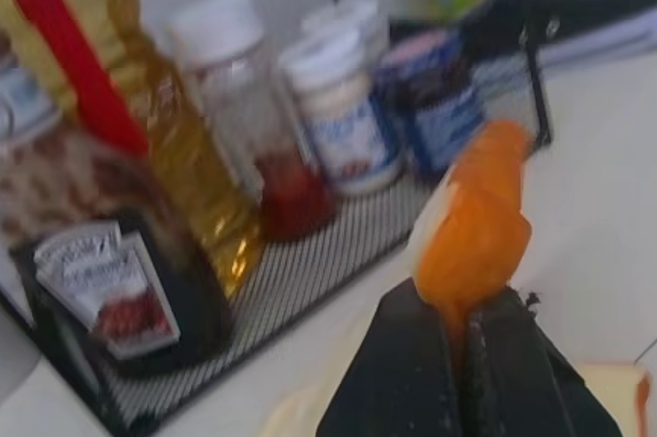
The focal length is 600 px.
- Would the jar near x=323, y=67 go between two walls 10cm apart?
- yes
